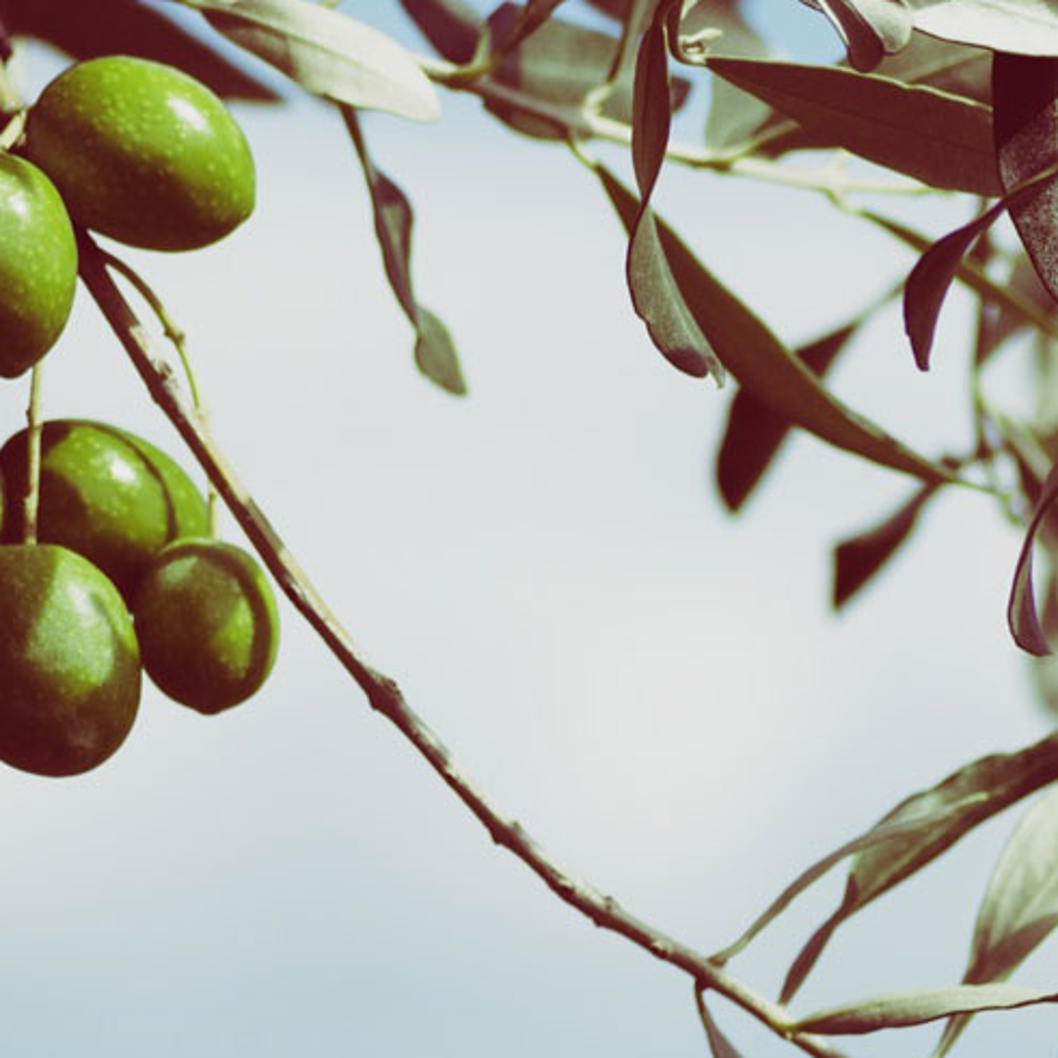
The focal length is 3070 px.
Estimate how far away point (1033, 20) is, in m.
0.218
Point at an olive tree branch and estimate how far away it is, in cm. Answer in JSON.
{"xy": [251, 514], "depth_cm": 24.0}
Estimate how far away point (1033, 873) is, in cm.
28.8
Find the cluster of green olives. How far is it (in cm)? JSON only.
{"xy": [96, 478], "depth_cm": 26.3}
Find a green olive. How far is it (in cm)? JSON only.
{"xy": [143, 154], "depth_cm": 24.8}
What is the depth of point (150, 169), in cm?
24.9
